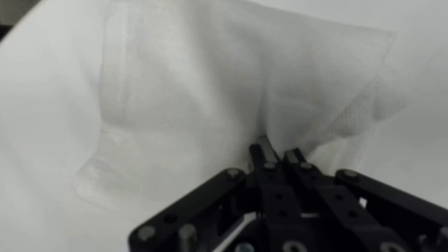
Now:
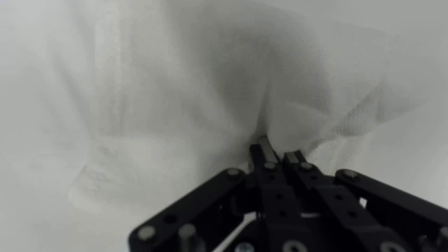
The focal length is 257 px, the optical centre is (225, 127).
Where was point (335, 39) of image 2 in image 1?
out of view
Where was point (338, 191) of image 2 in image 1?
on the gripper
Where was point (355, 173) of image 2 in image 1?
on the gripper
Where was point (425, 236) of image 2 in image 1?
on the gripper
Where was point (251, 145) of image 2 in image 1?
moved
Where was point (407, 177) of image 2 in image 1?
out of view
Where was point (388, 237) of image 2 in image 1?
on the gripper
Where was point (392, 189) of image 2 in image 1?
on the gripper
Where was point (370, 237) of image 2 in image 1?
on the gripper
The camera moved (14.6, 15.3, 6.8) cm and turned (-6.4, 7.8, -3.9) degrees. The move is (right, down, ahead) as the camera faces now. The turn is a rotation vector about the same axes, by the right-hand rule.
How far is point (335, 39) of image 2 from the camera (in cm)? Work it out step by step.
In image 1: out of view, so can't triangulate
Estimated depth ≈ 14.5 cm
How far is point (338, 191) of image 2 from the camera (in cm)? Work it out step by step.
In image 1: it moves with the camera, so can't triangulate
Estimated depth ≈ 10.3 cm
